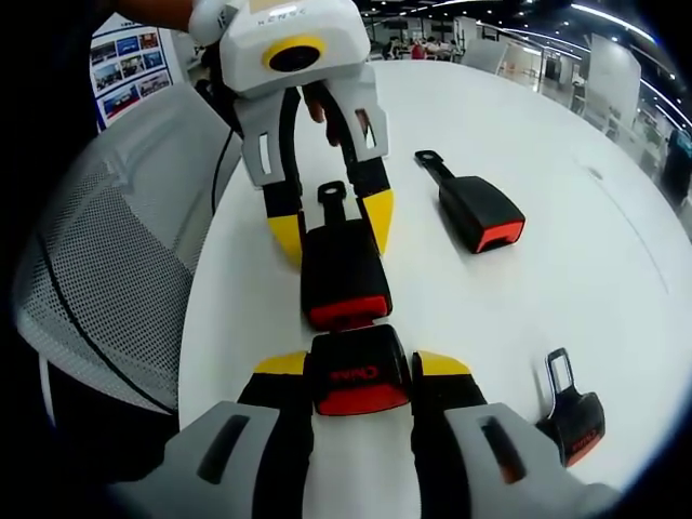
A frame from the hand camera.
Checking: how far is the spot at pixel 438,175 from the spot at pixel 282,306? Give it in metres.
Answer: Roughly 0.195m.
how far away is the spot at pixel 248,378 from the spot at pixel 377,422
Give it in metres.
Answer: Roughly 0.088m.
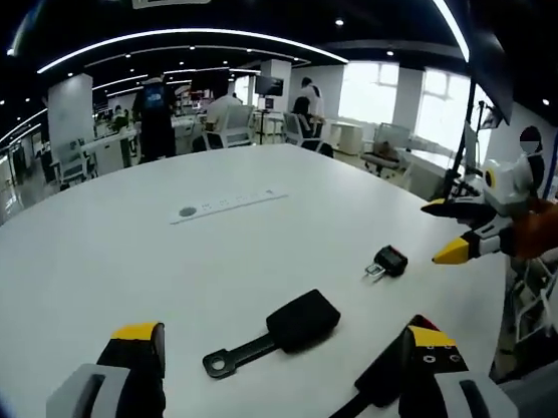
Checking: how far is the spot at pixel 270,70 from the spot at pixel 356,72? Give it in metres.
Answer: Roughly 2.493m.
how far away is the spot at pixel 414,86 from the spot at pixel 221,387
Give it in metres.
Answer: Roughly 5.007m.
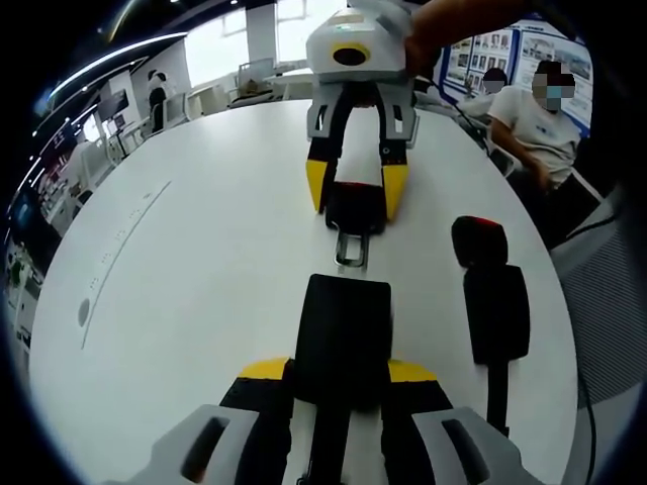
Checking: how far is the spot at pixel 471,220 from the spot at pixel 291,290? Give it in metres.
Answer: Roughly 0.165m.
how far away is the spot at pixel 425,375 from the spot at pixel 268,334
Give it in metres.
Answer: Roughly 0.102m.
